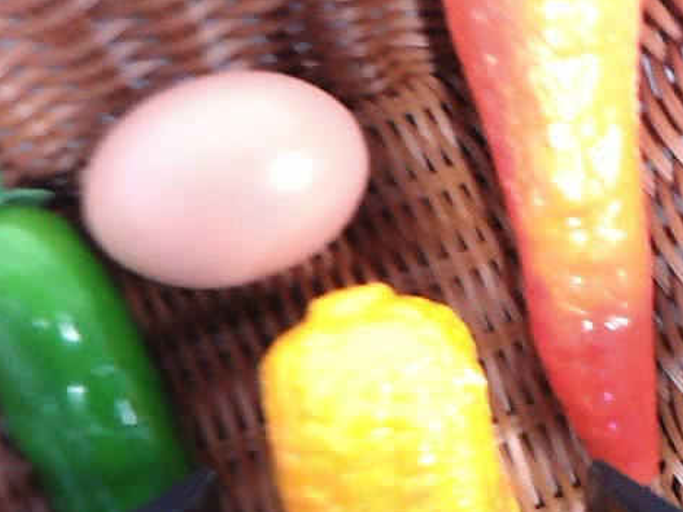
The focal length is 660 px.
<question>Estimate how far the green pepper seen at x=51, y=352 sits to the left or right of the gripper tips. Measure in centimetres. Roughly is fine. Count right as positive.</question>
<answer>-7</answer>
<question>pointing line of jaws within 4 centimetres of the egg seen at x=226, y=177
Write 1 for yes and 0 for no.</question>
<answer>0</answer>
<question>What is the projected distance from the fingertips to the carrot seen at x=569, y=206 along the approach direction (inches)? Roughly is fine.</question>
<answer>1</answer>
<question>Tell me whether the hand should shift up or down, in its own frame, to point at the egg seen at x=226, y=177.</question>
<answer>up</answer>
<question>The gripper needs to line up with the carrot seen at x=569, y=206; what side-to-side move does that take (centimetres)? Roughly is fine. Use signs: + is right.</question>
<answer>+3</answer>
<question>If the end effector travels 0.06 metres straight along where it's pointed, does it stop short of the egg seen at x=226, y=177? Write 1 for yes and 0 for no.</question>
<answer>0</answer>
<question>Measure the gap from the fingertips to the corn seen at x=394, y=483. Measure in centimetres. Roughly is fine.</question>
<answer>1</answer>
